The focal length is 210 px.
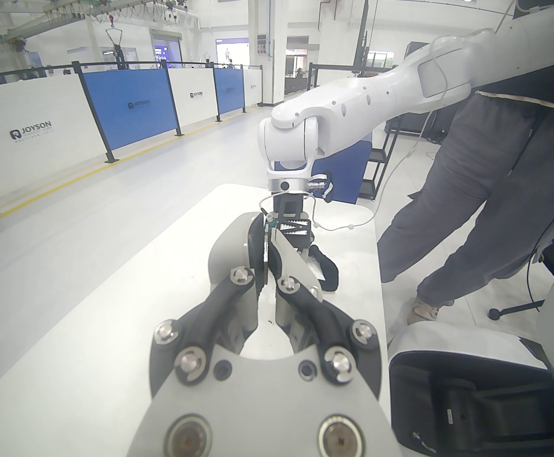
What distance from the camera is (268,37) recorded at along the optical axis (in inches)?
207.58

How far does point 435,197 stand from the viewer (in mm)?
718

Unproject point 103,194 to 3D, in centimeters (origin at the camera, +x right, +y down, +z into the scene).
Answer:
(-170.7, -34.7, 206.9)

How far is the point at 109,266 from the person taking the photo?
130.9 cm

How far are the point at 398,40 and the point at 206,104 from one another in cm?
480.9

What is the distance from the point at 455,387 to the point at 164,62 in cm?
474.1

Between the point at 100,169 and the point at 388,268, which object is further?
the point at 100,169

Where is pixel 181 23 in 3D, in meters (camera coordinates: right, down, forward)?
(-2.209, -5.190, 4.849)

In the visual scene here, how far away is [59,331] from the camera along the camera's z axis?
0.35 metres

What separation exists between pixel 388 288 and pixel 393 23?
254.89 inches

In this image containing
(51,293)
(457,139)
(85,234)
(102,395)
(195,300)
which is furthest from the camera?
(85,234)

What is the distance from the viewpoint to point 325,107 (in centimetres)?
31.0

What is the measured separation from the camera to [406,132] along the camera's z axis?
4.23 m

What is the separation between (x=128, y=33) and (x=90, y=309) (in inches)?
247.34

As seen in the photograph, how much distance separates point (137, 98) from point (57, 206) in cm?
197.1

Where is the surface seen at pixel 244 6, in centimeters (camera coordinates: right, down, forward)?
(-63.5, -581.6, 502.9)

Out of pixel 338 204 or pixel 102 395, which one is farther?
pixel 338 204

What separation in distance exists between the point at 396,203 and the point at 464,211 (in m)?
1.50

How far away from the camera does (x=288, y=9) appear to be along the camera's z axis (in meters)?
5.04

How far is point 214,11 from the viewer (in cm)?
518.6

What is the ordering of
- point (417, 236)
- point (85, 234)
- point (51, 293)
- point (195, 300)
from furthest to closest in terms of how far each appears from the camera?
point (85, 234), point (51, 293), point (417, 236), point (195, 300)

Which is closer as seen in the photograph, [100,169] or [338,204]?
[338,204]

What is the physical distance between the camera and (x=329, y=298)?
0.43m
